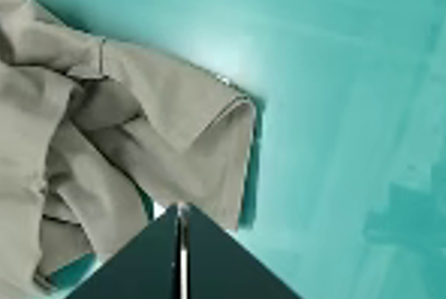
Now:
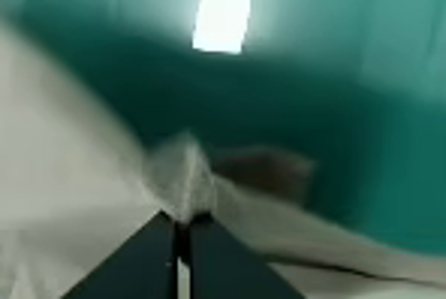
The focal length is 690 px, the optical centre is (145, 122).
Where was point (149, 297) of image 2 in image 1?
on the gripper
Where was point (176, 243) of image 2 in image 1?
on the gripper
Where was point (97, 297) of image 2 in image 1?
on the gripper
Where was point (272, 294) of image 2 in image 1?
on the gripper
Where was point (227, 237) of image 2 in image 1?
on the gripper
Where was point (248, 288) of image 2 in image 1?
on the gripper
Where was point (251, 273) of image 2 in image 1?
on the gripper
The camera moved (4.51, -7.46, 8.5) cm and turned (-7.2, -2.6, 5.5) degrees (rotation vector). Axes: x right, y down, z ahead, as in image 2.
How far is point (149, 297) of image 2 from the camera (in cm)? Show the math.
Match in image 1: it moves with the camera, so can't triangulate
Estimated depth ≈ 11.6 cm
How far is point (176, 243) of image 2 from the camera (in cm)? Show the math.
Match in image 1: it moves with the camera, so can't triangulate
Estimated depth ≈ 14.3 cm
